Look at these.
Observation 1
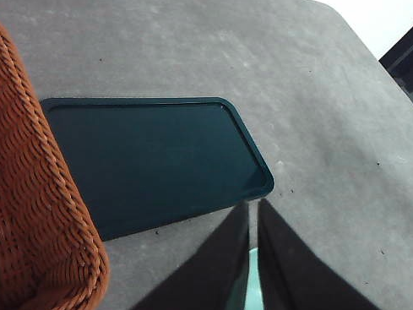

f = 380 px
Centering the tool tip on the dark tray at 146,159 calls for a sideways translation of 12cm left.
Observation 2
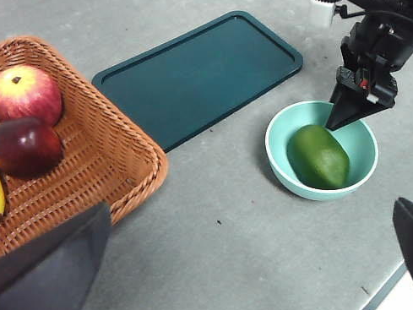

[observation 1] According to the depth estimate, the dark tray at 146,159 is 42cm from the camera.
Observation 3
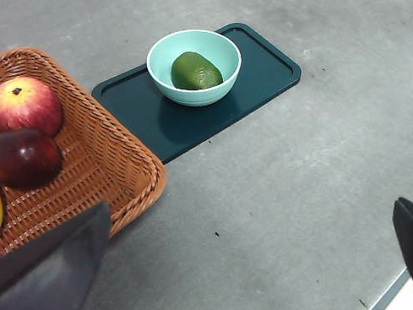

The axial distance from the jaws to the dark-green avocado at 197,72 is 37cm.
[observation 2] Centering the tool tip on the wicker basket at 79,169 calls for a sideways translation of 20cm left.
